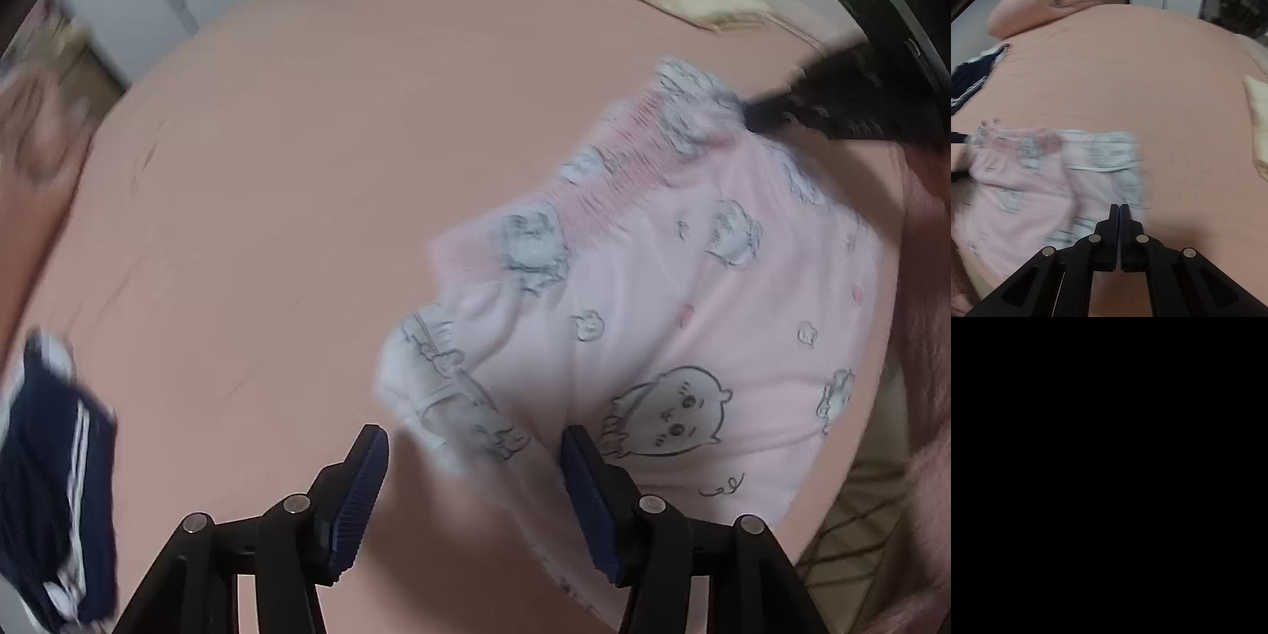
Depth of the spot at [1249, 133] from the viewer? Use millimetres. ~123 mm
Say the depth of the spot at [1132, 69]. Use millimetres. ~189 mm
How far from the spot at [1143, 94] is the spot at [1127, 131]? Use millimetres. ~58 mm
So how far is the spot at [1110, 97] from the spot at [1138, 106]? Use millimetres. ~36 mm
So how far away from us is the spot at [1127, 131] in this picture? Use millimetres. ~143 mm
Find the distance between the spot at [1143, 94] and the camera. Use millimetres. ~163 mm
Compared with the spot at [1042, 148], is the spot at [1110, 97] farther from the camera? yes
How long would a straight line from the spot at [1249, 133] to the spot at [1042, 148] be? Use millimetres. ~243 mm
